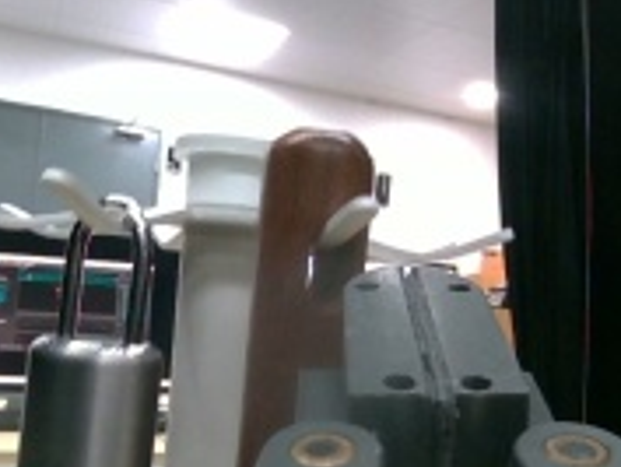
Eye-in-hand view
Camera-to-point (54, 152) range (meters)?
4.38 metres
Of point (370, 12) and point (440, 152), which is a longer way from the camera?
point (440, 152)
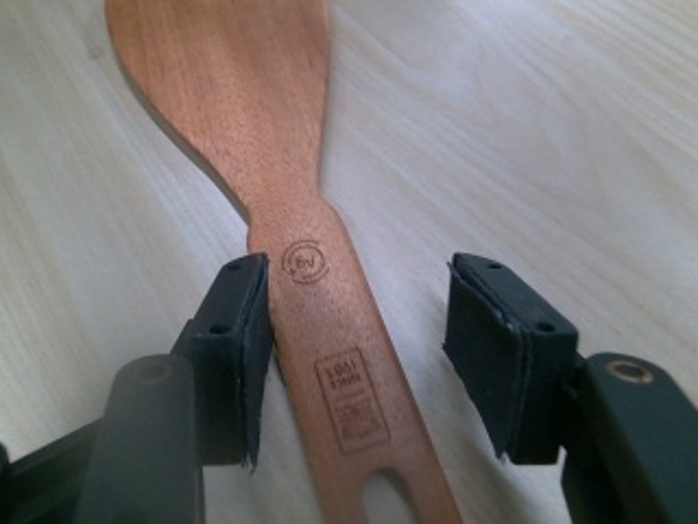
Camera-to-wooden spatula near (293, 164) range (meters)?
0.12 metres
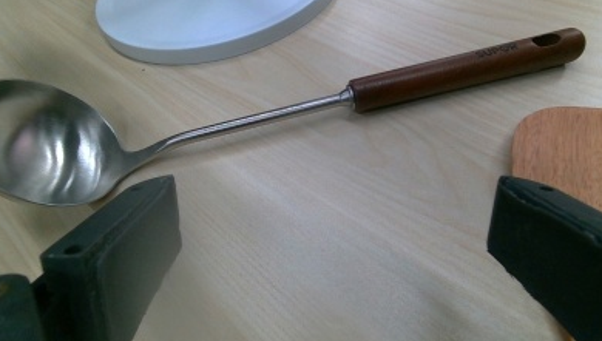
Camera-to-ladle near (207, 131) range (meters)?
0.18 metres
